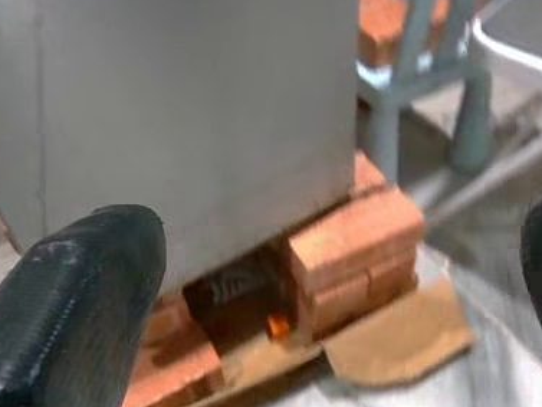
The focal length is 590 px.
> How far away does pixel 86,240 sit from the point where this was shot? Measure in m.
0.079 m
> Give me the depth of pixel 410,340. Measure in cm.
88.6 cm
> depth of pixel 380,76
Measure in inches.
38.3 in
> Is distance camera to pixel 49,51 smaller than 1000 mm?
yes
